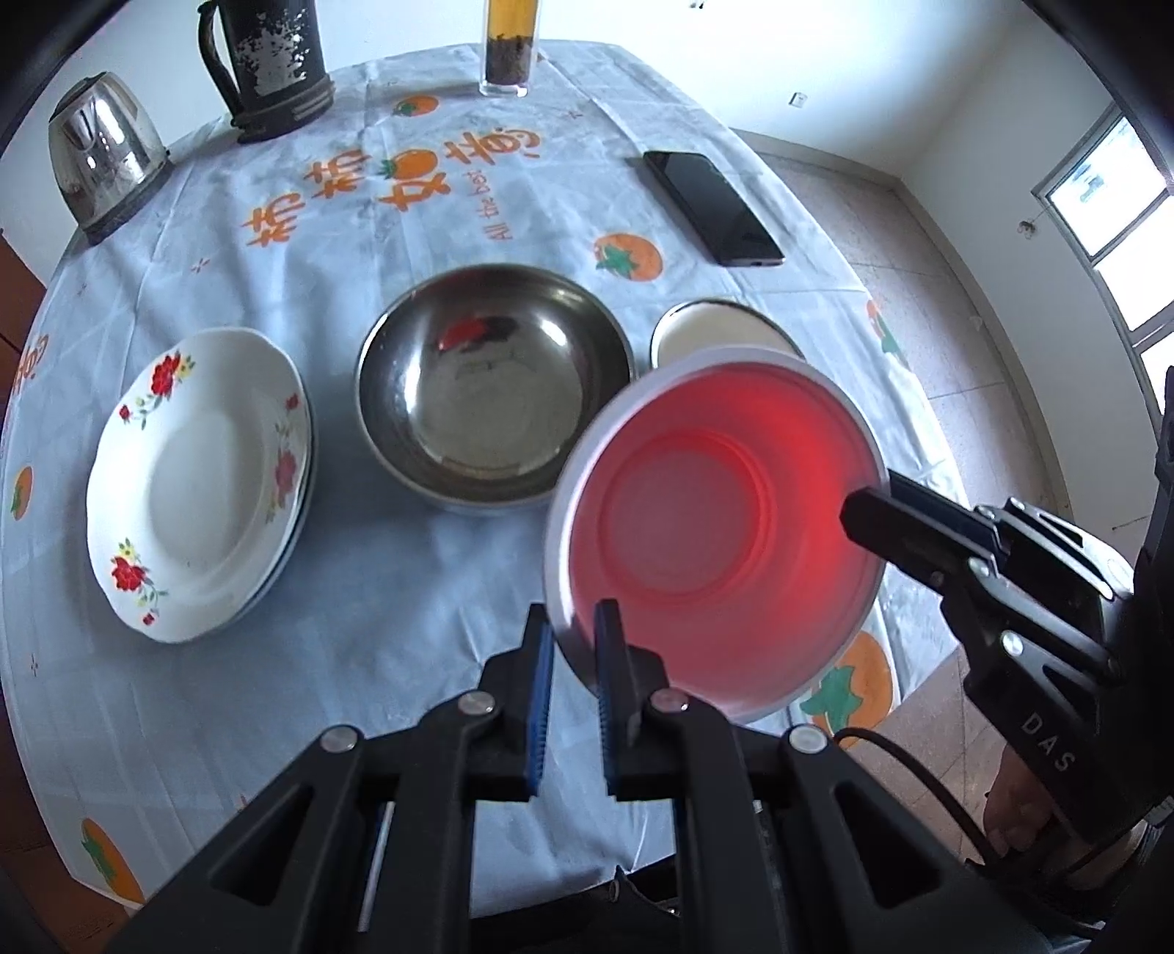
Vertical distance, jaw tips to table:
4 inches
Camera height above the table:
9 inches
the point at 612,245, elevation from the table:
0 inches
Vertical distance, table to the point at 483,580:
0 inches
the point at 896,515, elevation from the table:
5 inches
